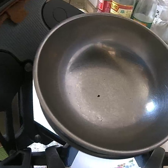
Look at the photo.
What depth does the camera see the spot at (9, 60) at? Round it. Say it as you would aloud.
Nine centimetres.
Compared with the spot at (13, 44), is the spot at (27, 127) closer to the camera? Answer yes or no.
No.
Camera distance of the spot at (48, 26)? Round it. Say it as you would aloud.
Ten centimetres.
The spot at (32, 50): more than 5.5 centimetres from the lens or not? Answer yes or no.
Yes.
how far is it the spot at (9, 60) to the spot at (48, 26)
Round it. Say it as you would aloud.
Four centimetres.
